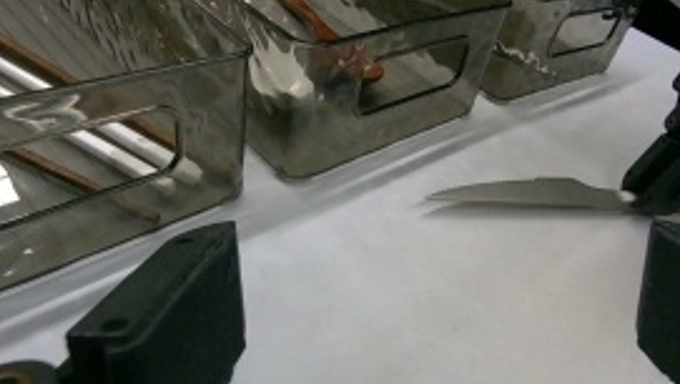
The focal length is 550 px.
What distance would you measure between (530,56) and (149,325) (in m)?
0.343

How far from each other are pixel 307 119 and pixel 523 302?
0.422 ft

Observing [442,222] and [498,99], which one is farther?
[498,99]

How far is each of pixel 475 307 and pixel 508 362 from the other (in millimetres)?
29

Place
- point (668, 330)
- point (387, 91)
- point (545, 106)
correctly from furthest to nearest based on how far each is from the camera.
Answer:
point (545, 106)
point (387, 91)
point (668, 330)

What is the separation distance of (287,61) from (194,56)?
0.049 m

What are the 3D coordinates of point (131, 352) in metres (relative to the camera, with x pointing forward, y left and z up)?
(0.066, 0.024, -0.019)

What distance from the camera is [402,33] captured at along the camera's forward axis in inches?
10.16

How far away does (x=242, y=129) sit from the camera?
236 mm

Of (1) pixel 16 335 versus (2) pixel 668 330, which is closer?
(2) pixel 668 330

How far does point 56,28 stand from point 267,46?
0.181 m

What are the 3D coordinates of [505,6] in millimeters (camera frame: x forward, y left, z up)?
(301, -93, 104)

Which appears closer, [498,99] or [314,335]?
[314,335]

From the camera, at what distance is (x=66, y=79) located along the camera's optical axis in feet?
1.008

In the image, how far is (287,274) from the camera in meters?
0.233

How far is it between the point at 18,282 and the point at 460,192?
0.202 m

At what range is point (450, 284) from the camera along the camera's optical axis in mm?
240

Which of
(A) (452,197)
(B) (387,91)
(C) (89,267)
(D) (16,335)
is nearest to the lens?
(D) (16,335)

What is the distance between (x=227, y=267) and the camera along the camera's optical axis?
3.64 inches

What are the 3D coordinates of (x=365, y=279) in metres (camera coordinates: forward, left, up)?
(0.236, -0.011, -0.038)

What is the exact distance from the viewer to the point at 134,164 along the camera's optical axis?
0.861 feet

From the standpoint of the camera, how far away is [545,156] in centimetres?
33.2

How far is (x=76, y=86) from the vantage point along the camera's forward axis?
0.585 feet
